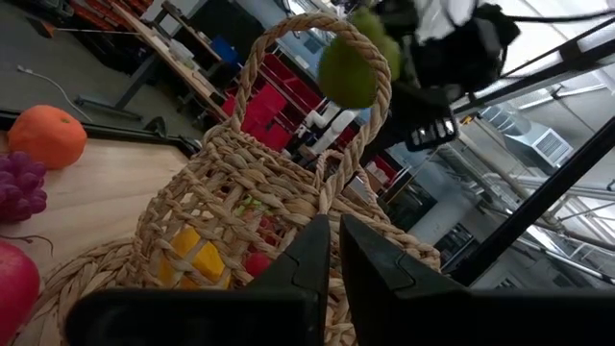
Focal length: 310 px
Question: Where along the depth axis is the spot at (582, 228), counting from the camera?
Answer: 335.6 cm.

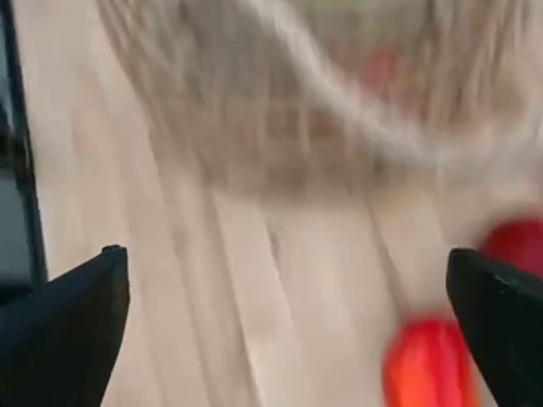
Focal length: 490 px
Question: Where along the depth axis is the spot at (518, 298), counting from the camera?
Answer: 8.5 cm.

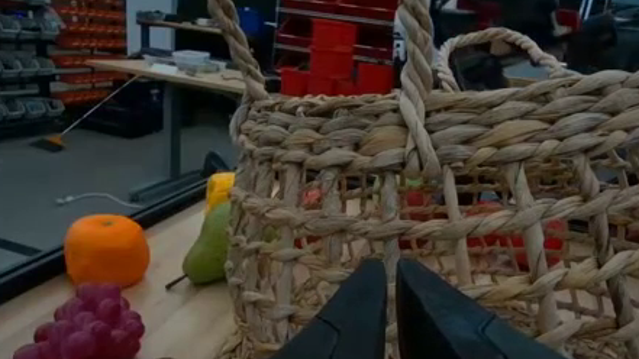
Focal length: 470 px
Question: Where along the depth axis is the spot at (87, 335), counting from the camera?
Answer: 31.2 cm.

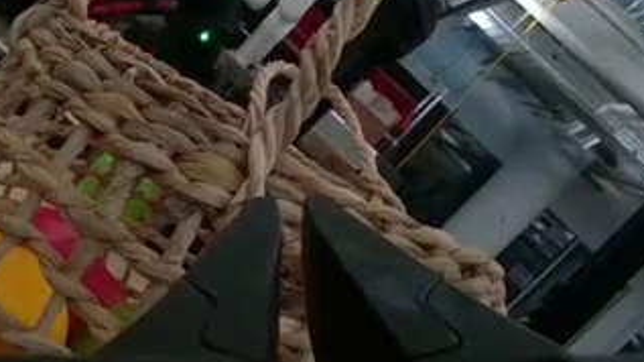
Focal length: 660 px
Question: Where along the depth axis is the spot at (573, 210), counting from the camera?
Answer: 433.5 cm.

